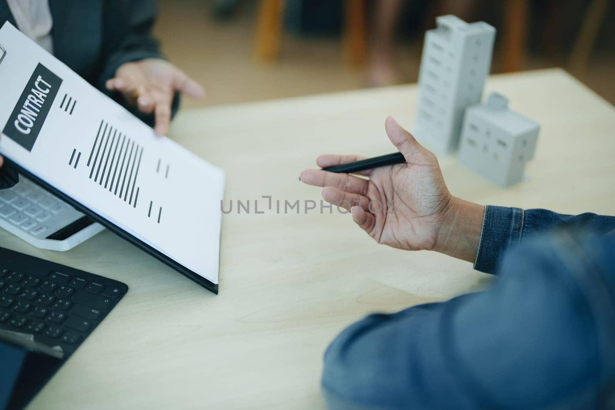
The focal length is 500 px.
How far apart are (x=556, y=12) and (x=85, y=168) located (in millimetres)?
2641

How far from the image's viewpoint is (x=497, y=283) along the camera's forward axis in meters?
0.42

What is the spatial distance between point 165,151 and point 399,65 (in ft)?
6.39

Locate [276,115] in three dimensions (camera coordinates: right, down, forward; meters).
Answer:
(-0.06, -0.18, 1.01)

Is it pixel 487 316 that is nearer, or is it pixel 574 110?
pixel 487 316

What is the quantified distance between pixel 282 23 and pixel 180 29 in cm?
58

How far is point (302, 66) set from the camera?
8.18 ft

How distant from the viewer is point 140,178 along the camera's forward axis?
26.9 inches

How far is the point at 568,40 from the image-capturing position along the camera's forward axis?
8.95ft

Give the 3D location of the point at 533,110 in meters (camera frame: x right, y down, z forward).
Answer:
(0.47, -0.20, 1.04)

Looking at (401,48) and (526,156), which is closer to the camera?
(526,156)

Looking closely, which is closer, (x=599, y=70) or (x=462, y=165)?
(x=462, y=165)

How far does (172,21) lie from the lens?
9.41ft

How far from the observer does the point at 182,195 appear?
0.73 m

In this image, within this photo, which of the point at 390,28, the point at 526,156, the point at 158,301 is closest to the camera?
the point at 158,301

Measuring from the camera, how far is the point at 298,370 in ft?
1.80

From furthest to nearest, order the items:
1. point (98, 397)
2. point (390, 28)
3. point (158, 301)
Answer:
point (390, 28) → point (158, 301) → point (98, 397)

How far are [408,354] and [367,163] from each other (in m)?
0.36

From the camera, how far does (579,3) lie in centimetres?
292

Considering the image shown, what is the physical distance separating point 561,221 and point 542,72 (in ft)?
2.10

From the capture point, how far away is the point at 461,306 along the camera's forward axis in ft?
1.38

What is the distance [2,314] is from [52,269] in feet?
0.28

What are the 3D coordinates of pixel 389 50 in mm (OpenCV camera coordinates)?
(396, -743, 2398)
